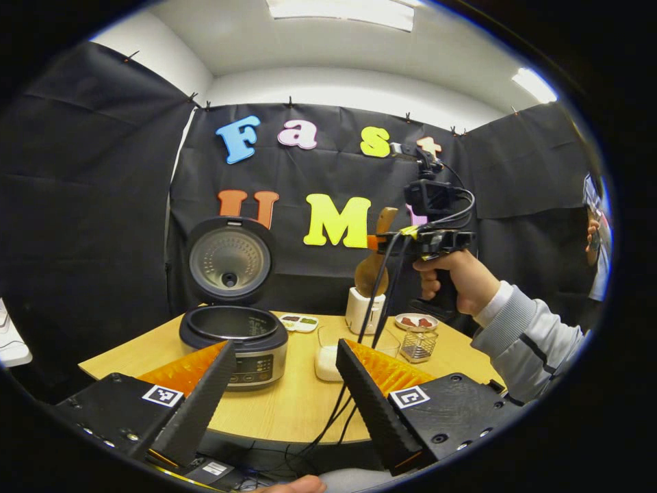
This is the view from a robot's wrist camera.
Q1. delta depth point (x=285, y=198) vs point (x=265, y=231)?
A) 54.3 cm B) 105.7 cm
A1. A

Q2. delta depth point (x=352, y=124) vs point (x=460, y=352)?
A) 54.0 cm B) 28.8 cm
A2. A

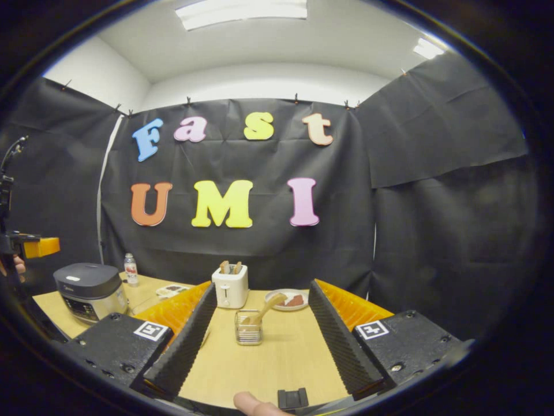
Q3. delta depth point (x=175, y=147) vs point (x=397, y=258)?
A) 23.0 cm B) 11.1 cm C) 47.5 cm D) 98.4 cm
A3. A

